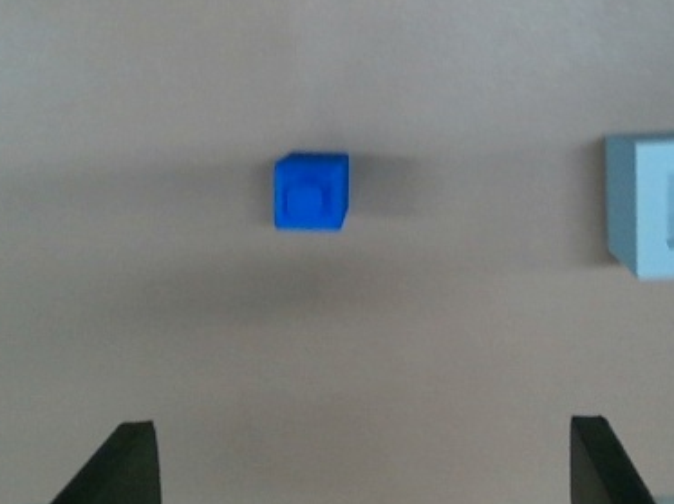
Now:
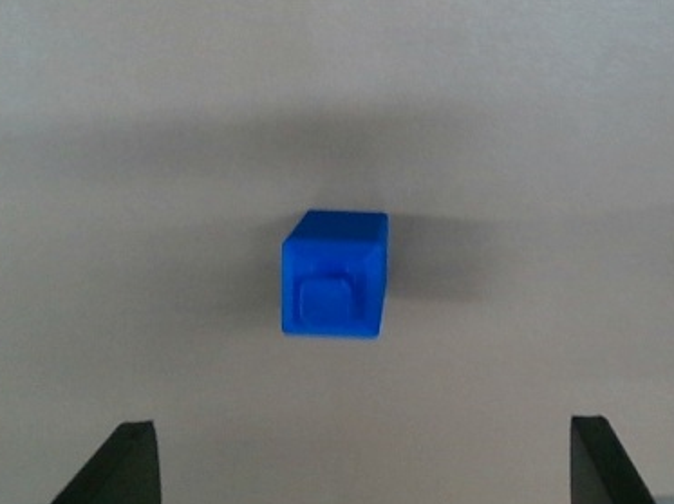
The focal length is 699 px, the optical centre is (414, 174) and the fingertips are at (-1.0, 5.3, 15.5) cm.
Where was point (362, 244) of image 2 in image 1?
[330, 164]
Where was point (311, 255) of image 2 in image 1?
[294, 172]
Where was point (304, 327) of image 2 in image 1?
[289, 223]
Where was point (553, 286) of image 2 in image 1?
[467, 203]
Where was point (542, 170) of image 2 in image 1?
[458, 121]
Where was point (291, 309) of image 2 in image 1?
[281, 209]
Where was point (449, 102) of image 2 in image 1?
[390, 72]
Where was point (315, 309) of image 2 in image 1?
[297, 209]
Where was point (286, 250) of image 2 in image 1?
[277, 168]
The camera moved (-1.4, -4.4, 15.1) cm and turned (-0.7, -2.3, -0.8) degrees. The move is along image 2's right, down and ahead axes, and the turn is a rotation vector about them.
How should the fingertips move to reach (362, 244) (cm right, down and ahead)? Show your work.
Match in image 1: (330, 164)
Lens distortion: small
With the camera's turn undone = (330, 164) rotated by (0.7, 2.3, 0.8) degrees = (359, 155)
Shift in y = 155 − 244 = -89 px
Pixels from centre = 155 − 174 = -19 px
Depth = (focal length × move down − pixels from centre × move ahead) / shift = (699 × (-4.4) − (-19) × 15.1) / (-89) = (-3075.6 − (-286.9)) / (-89) = -2788.7 / (-89) = 31.3 cm
Right of the camera = (x − centre x) × depth / focal length = (362 − 414) × 31.3 / 699 = -2.3 cm
Down from the camera = (y − centre y) × depth / focal length = (244 − 174) × 31.3 / 699 = 3.1 cm
Offset = (right, down, depth) − fingertips = (-2.3, 3.1, 31.3) − (-1.0, 5.3, 15.5) = (-1.3, -2.2, 15.8) cm
Would closing now pinch that exact spot? no
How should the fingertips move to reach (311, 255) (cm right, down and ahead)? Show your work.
Match in image 1: (294, 172)
Lens distortion: small
With the camera's turn undone = (294, 172) rotated by (0.7, 2.3, 0.8) degrees = (323, 162)
Shift in y = 162 − 255 = -93 px
Pixels from centre = 162 − 174 = -12 px
Depth = (focal length × move down − pixels from centre × move ahead) / shift = (699 × (-4.4) − (-12) × 15.1) / (-93) = (-3075.6 − (-181.2)) / (-93) = -2894.4 / (-93) = 31.1 cm
Right of the camera = (x − centre x) × depth / focal length = (311 − 414) × 31.1 / 699 = -4.6 cm
Down from the camera = (y − centre y) × depth / focal length = (255 − 174) × 31.1 / 699 = 3.6 cm
Offset = (right, down, depth) − fingertips = (-4.6, 3.6, 31.1) − (-1.0, 5.3, 15.5) = (-3.6, -1.7, 15.6) cm
Would closing now pinch that exact spot? no
